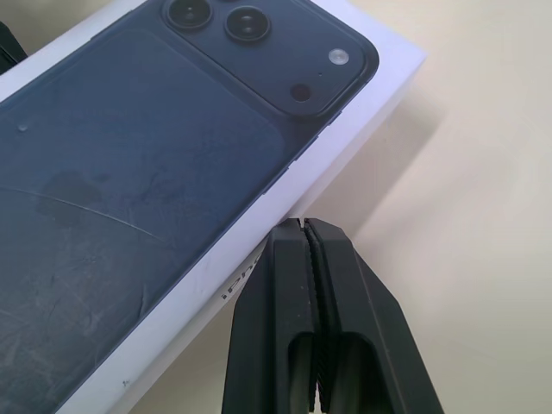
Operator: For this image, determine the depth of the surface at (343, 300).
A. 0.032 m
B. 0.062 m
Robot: B
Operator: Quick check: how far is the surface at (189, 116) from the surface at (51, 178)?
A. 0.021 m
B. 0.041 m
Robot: B
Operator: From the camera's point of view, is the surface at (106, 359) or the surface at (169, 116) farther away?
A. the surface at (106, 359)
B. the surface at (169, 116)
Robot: B
